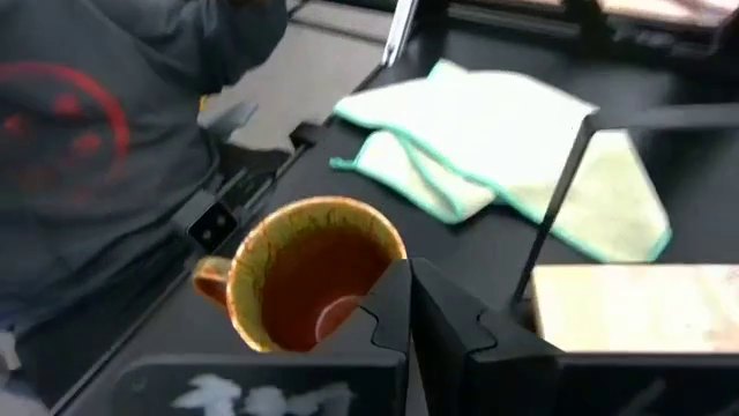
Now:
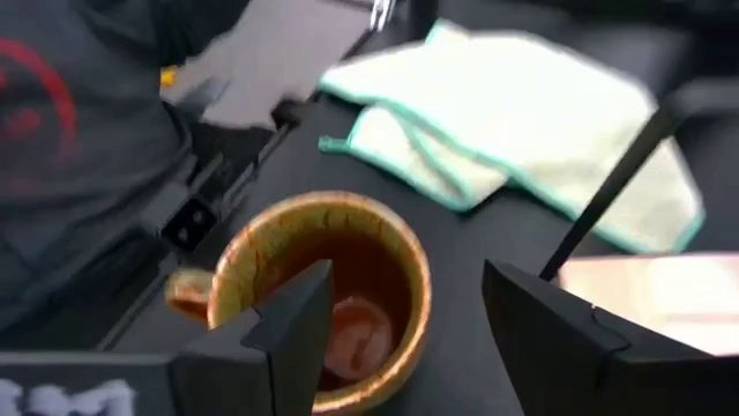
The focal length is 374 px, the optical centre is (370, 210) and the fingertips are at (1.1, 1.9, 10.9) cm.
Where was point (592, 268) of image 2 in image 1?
[557, 273]
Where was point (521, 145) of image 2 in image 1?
[508, 167]
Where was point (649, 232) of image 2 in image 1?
[621, 247]
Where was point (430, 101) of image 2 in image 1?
[429, 127]
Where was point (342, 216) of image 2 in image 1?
[341, 214]
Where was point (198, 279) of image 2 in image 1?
[219, 263]
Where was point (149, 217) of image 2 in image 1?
[178, 221]
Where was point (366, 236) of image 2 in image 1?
[361, 233]
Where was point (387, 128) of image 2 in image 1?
[391, 150]
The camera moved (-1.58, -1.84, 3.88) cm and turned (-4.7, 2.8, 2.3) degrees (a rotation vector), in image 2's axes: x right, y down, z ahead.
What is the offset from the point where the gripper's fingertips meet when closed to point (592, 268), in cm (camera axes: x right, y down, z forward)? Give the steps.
Match in image 1: (557, 273)
Lens distortion: small
Corrected for the turn = (557, 273) rotated by (4.7, -2.8, -2.3) degrees = (535, 234)
Parallax in x = 535 - 592 = -57 px
Pixels from centre = 535 - 370 = 165 px
Depth = (focal length * move right - pixels from centre * move ahead) / parallax = (374 * (-1.58) - 165 * 3.88) / (-57) = (-590.92 - 640.2) / (-57) = -1231.12 / (-57) = 21.6 cm
Right of the camera ~ 13.0 cm
Down from the camera ~ 3.4 cm
From the fingertips = (right, down, depth) - fingertips = (13.0, 3.4, 21.6) - (1.1, 1.9, 10.9) = (11.9, 1.5, 10.7) cm
Is that point where the fingertips would close? no
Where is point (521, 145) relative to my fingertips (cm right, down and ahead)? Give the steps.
Match in image 1: (508, 167)
Lens distortion: small
Corrected for the turn = (508, 167) rotated by (4.7, -2.8, -2.3) degrees = (487, 131)
Parallax in x = 487 - 521 = -34 px
Pixels from centre = 487 - 370 = 117 px
Depth = (focal length * move right - pixels from centre * move ahead) / parallax = (374 * (-1.58) - 117 * 3.88) / (-34) = (-590.92 - 453.96) / (-34) = -1044.88 / (-34) = 30.7 cm
Right of the camera = (x - centre x) * depth / focal length = (521 - 370) * 30.7 / 374 = 12.4 cm
Down from the camera = (y - centre y) * depth / focal length = (145 - 210) * 30.7 / 374 = -5.3 cm
From the fingertips = (right, down, depth) - fingertips = (12.4, -5.3, 30.7) - (1.1, 1.9, 10.9) = (11.3, -7.2, 19.8) cm
Is that point where the fingertips would close? no
